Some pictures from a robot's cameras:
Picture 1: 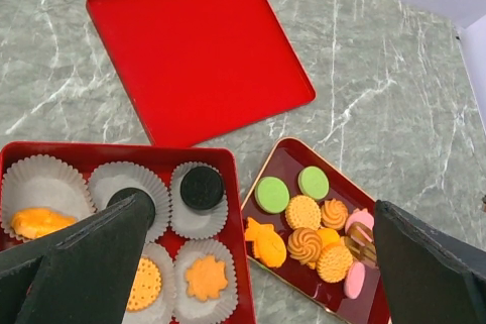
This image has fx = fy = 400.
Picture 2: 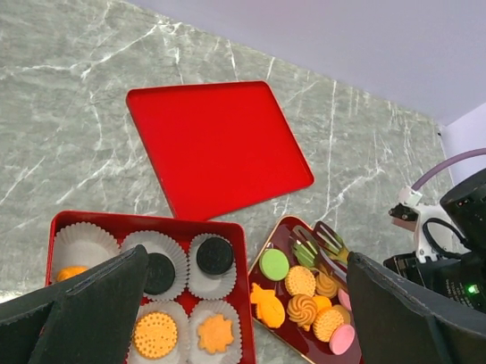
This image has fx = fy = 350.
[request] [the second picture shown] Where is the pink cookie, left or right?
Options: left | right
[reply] right
